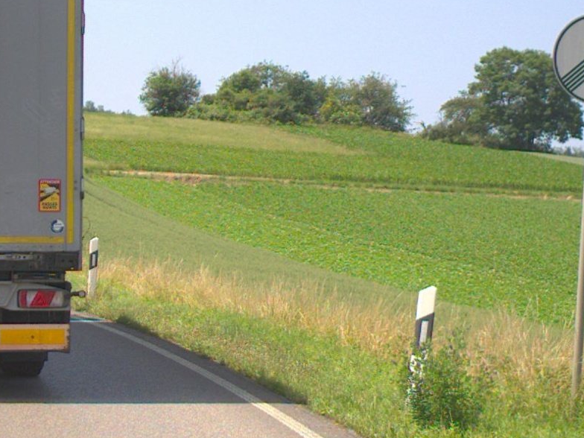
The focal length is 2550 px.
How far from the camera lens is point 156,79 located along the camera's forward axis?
18.8 meters

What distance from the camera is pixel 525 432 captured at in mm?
15777

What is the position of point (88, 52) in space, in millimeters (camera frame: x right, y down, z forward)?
(-1474, -1195, 18421)

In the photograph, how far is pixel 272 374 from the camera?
2285 centimetres

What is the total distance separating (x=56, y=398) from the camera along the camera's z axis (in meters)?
19.7

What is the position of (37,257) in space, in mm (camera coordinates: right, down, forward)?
(-1883, 279, 18839)

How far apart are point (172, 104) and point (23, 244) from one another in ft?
4.96

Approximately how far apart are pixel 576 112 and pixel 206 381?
6051 millimetres

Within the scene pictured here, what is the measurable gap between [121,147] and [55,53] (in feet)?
2.81

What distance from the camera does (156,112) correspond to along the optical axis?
18.8 m

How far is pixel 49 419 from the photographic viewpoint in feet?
59.8

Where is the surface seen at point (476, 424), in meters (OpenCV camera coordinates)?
(1.14, 1.25, 15.78)

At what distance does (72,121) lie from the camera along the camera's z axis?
18.8m

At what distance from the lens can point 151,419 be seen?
18150 millimetres

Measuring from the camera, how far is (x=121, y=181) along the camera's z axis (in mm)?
18899
